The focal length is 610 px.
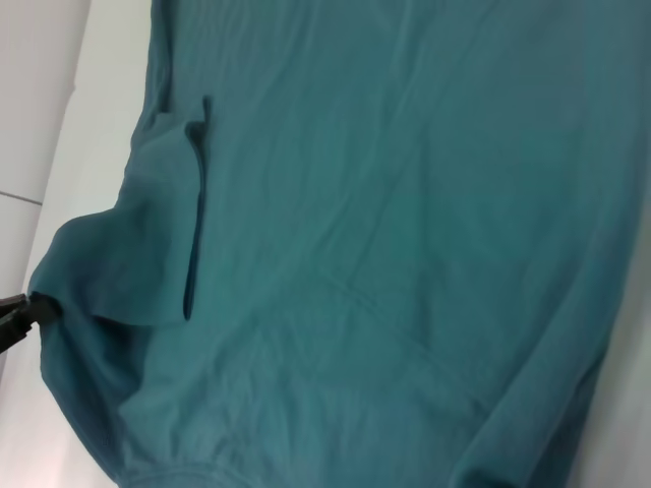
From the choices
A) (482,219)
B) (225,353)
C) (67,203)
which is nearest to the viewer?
(482,219)

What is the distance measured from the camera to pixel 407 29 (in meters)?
0.303

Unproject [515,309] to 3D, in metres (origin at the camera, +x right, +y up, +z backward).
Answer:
(0.066, -0.022, -0.221)

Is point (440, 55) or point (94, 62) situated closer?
point (440, 55)

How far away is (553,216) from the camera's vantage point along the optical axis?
0.711ft

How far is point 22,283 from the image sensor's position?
829 mm

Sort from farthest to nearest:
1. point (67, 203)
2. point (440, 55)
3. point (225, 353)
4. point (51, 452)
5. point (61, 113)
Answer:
point (61, 113) > point (67, 203) > point (51, 452) > point (225, 353) > point (440, 55)

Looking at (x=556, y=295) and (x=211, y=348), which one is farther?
(x=211, y=348)

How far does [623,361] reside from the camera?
0.195 metres

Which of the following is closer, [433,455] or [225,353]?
[433,455]

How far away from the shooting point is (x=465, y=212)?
0.247 m

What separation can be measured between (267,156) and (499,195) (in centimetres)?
18.2

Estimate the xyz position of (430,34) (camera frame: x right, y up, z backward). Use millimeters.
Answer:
(46, 99, -288)

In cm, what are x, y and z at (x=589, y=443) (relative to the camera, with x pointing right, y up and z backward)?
(8.2, -6.3, -19.9)

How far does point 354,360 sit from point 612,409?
0.113 metres

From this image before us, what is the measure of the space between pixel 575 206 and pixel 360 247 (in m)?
0.107

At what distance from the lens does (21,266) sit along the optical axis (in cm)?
83.3

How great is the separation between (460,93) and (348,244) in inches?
3.42

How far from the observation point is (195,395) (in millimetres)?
376

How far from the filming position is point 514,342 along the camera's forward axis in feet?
0.715

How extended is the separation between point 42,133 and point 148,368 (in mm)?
561

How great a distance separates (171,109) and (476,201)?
354mm

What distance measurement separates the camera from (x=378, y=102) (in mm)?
306
